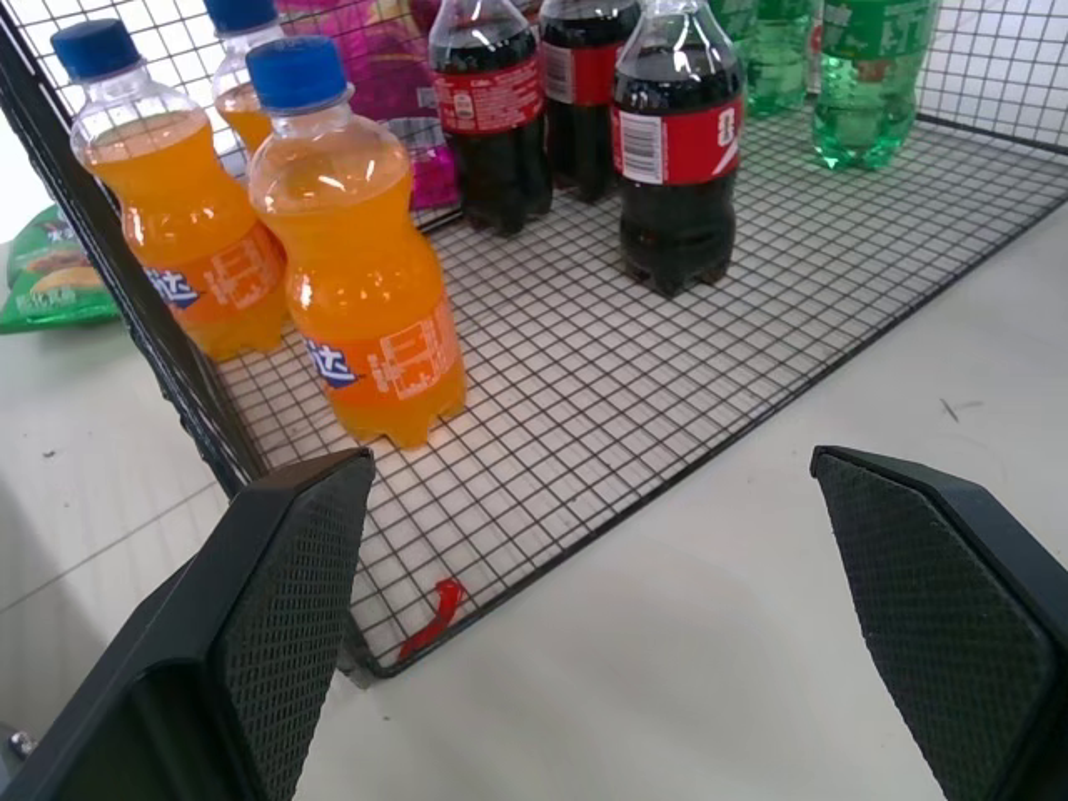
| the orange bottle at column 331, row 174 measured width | 4.8 cm |
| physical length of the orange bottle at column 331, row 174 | 16.4 cm |
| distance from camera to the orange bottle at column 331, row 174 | 22.3 cm |
